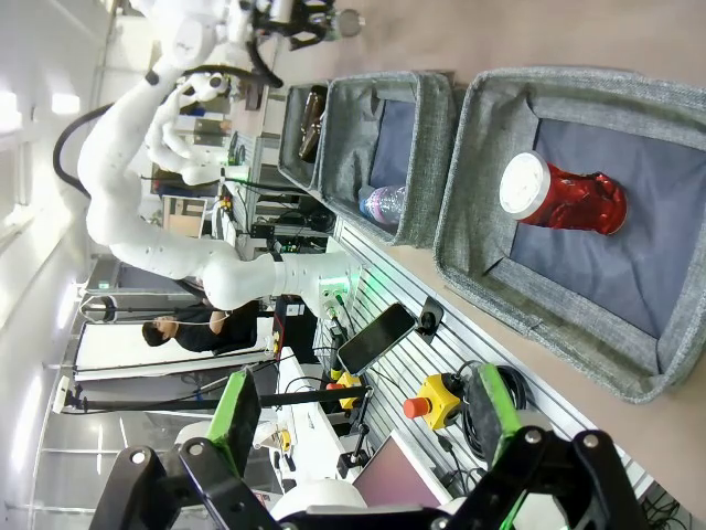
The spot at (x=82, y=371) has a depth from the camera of 3121 mm.
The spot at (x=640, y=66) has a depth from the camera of 267 mm.
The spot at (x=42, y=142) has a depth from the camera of 2761 mm.
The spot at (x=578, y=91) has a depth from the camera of 301 mm.
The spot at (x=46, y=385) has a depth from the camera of 2912 mm.
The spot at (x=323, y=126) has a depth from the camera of 706 mm.
